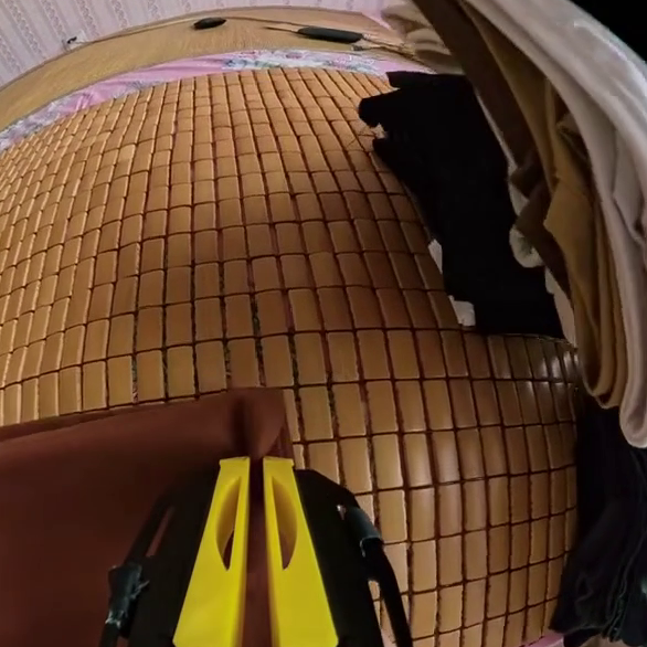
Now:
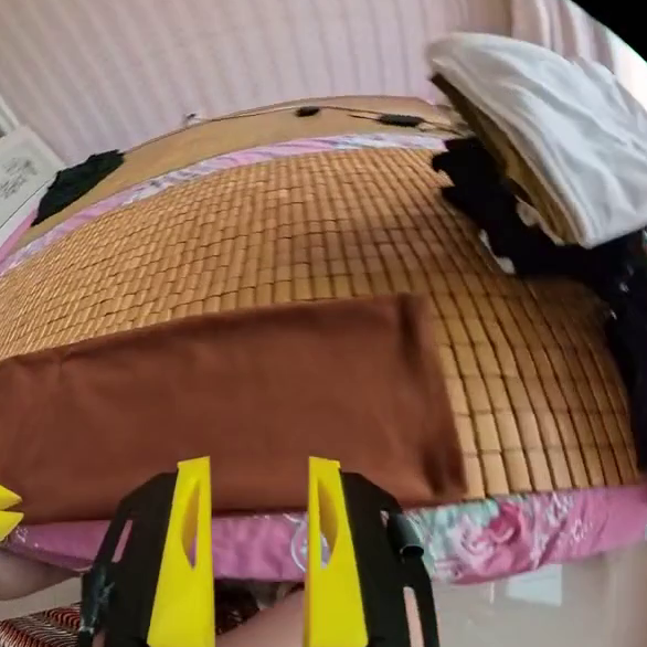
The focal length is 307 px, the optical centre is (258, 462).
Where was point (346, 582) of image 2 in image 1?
moved
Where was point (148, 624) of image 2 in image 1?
on the gripper
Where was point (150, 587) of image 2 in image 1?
on the gripper
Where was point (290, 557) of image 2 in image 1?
out of view
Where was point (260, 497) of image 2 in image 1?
out of view
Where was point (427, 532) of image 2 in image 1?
out of view
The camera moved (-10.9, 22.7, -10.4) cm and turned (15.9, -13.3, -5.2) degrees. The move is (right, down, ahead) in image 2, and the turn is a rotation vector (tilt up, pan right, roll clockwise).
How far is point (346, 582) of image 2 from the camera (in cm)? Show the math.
Same point in image 1: it moved, so can't triangulate
Depth by eye ≈ 7.2 cm
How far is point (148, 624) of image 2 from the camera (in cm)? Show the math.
Same point in image 1: it moves with the camera, so can't triangulate
Depth by eye ≈ 6.2 cm
